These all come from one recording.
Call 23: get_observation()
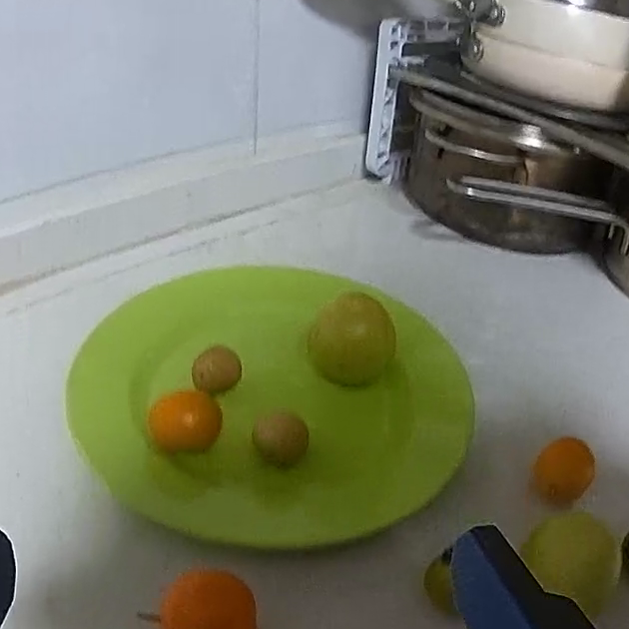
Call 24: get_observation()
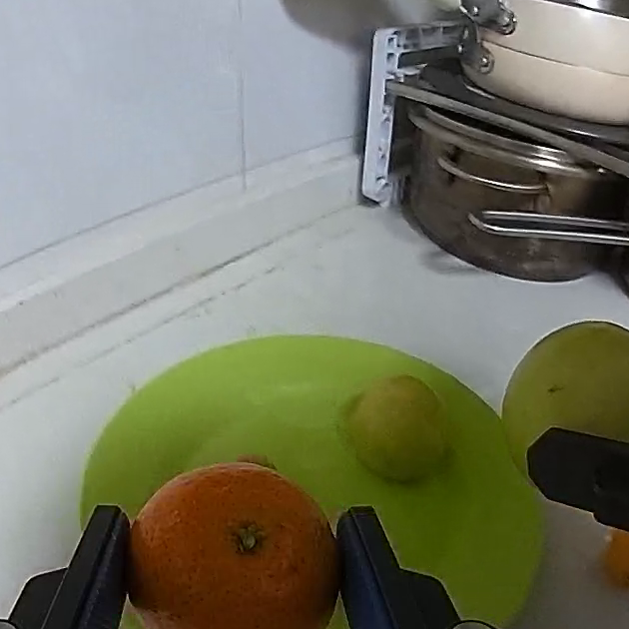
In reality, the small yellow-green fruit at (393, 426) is 49 mm wide.
